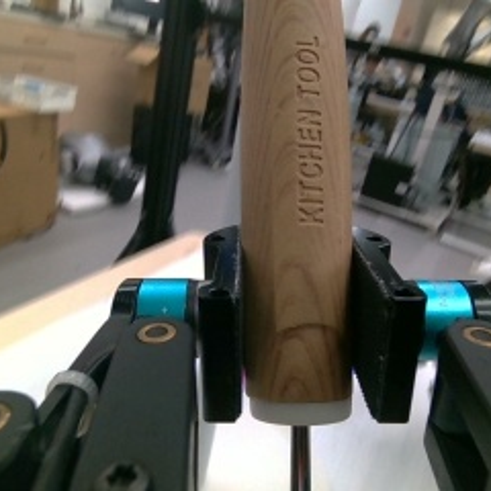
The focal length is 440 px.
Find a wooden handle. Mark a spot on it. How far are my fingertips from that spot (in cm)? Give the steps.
Where the fingertips would meet: pixel (290, 270), depth ≈ 11.2 cm
Wooden handle: pixel (295, 181), depth ≈ 8.2 cm
Forward = object depth - fingertip depth = 8.2 - 11.2 = -3.0 cm
Right of the fingertips ≈ -0.2 cm
Down from the fingertips ≈ -1.8 cm
Total distance = √(forward² + right² + down²) = √((-3.0)² + (-0.2)² + (-1.8)²) = 3.5 cm
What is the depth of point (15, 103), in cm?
171.0
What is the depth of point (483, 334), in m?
0.071
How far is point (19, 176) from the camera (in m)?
1.705
